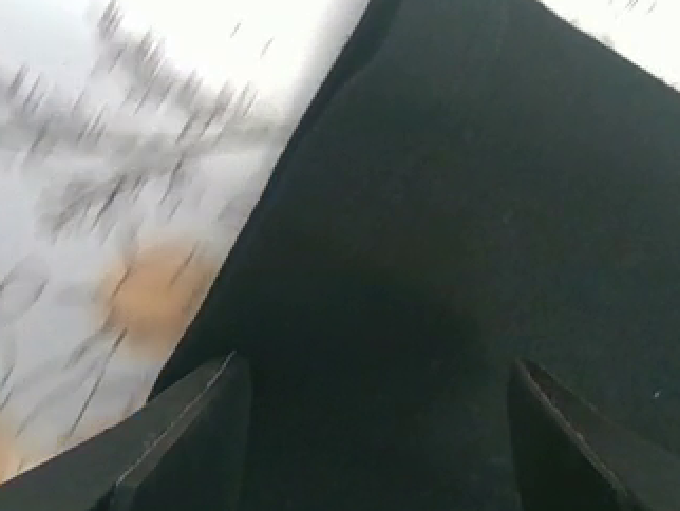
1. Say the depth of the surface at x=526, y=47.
about 0.150 meters
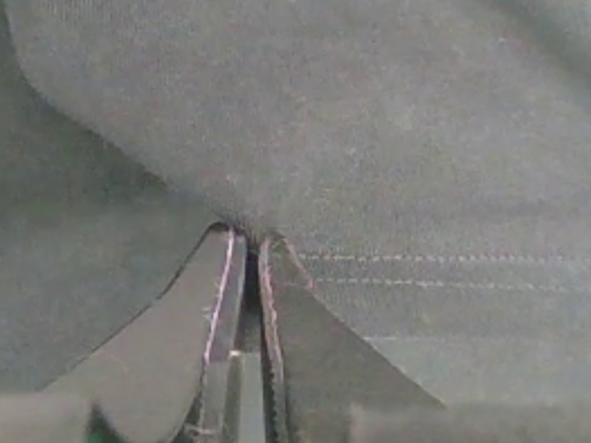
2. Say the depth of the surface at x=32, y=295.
about 0.186 meters
